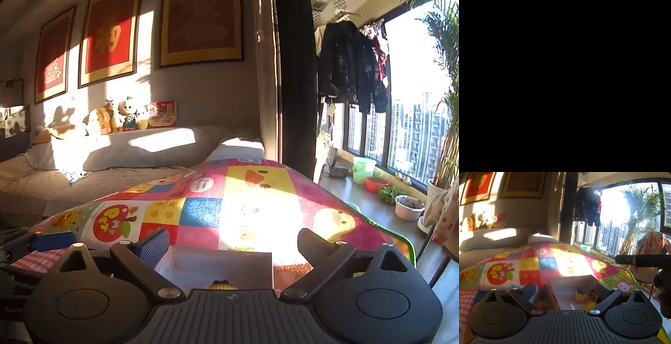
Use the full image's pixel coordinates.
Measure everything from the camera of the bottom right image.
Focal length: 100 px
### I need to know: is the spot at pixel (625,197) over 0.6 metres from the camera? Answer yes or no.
Yes

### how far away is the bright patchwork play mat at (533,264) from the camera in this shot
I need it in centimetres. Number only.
46.5

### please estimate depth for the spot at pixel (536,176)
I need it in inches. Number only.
46.4

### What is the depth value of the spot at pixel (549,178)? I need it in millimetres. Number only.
1270

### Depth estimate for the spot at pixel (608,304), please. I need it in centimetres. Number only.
6.8

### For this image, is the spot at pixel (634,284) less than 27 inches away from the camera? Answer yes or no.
Yes

